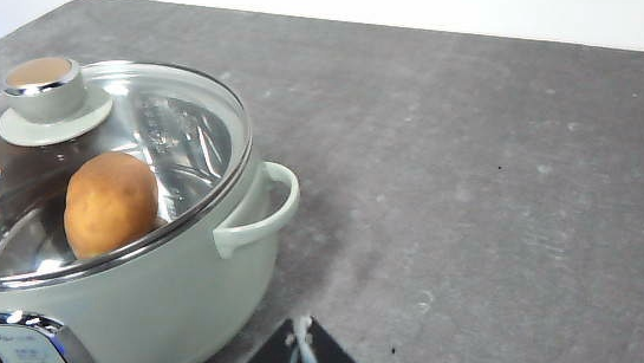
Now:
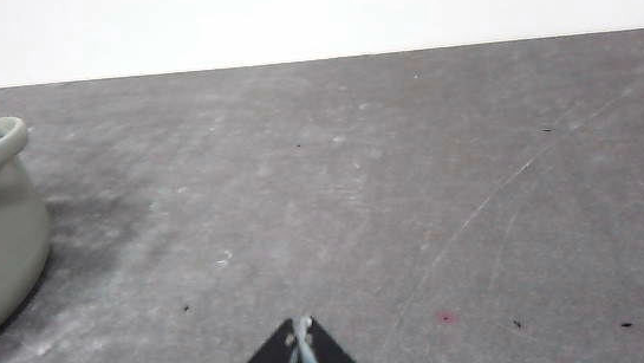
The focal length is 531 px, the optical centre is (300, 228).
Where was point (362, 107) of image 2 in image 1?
[571, 126]
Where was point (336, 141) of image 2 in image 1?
[541, 171]
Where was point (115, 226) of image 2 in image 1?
[320, 229]
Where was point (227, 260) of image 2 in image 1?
[429, 304]
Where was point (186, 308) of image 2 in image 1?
[393, 350]
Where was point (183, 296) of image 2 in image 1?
[390, 335]
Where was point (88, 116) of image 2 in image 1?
[280, 70]
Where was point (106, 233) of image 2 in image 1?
[314, 236]
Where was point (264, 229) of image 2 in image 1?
[464, 275]
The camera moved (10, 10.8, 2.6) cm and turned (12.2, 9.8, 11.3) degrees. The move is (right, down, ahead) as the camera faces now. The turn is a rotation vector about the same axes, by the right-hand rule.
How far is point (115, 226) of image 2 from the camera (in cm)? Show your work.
Match in image 1: (320, 229)
Lens distortion: small
Without the rotation = (320, 229) rotated by (-12.2, -9.8, -11.3) degrees = (240, 349)
Disparity in x = 240 − 115 = 125 px
Pixels from centre = 240 − 300 = -60 px
Depth = (focal length × move right − pixels from centre × move ahead) / disparity = (531 × 10 − (-60) × 2.6) / 125 = (5310 − (-156)) / 125 = 5466 / 125 = 43.7 cm
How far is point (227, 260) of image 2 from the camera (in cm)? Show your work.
Match in image 1: (429, 304)
Lens distortion: small
Without the rotation = (429, 304) rotated by (-12.2, -9.8, -11.3) degrees = (364, 401)
Disparity in y = 401 − 260 = 141 px
Pixels from centre = 401 − 228 = 173 px
Depth = (focal length × move down − pixels from centre × move ahead) / disparity = (531 × 10.8 − 173 × 2.6) / 141 = (5734.8 − 449.8) / 141 = 5285 / 141 = 37.5 cm
